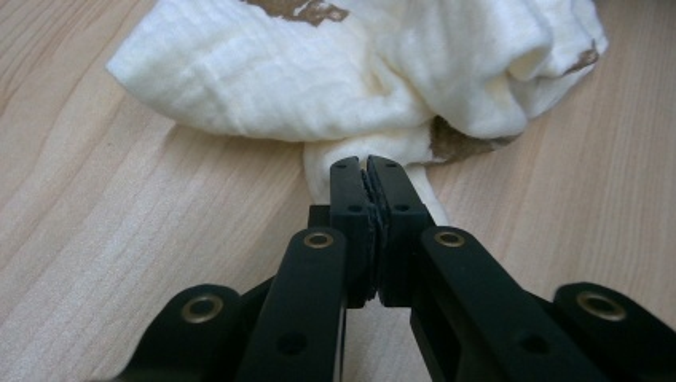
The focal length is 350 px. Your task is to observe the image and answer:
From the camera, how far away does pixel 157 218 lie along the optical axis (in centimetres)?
10.8

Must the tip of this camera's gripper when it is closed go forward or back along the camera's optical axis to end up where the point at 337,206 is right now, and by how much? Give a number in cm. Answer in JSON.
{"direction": "back", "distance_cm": 3.1}

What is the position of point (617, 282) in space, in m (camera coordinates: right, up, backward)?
(0.105, -0.034, -0.128)

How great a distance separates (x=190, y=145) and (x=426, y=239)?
0.286 feet

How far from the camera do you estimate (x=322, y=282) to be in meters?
0.062

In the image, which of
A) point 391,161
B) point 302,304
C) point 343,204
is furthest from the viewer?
point 391,161

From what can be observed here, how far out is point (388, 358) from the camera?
0.343 feet

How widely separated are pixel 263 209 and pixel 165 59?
0.055 meters

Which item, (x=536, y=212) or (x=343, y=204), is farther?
(x=536, y=212)

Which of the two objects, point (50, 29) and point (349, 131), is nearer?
point (349, 131)

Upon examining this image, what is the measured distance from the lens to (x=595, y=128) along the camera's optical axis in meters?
0.154

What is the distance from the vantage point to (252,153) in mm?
122

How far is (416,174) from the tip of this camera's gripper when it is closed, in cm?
2.3

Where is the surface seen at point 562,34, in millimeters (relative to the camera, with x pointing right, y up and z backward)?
(71, 49, -108)

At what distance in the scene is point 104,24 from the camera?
0.430ft

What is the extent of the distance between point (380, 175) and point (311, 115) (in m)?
0.028

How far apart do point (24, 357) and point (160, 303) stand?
1.33 inches

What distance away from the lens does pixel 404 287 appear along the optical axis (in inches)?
3.19

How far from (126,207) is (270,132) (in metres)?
0.052

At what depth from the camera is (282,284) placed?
0.062m

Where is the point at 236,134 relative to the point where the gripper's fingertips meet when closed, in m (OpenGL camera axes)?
(-0.044, 0.025, -0.002)

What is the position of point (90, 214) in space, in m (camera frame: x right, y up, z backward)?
(-0.076, -0.007, -0.106)

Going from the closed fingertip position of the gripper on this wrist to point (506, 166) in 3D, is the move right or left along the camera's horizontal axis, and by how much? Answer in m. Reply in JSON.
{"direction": "right", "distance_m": 0.057}

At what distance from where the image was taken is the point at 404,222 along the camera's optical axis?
79 mm

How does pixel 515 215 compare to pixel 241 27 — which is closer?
pixel 241 27

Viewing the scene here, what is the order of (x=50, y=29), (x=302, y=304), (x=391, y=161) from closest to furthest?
(x=302, y=304), (x=391, y=161), (x=50, y=29)
